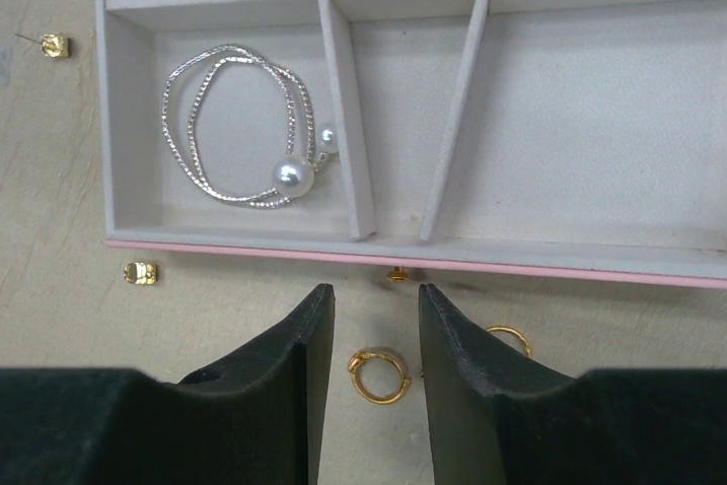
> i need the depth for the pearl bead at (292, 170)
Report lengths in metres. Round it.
0.16
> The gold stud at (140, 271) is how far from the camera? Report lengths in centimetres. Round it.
19
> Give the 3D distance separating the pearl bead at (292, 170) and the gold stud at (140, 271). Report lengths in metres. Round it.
0.09
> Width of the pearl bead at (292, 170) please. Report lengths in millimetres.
14
